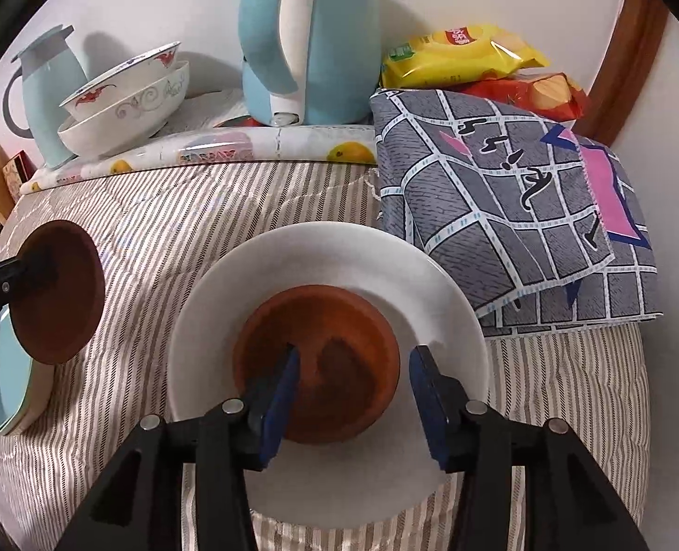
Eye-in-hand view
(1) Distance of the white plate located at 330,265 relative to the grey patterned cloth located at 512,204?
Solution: roughly 5.1 inches
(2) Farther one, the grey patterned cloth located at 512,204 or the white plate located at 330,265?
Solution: the grey patterned cloth
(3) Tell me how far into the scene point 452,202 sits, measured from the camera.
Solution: roughly 5.2 inches
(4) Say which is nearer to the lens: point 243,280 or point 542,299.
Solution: point 243,280
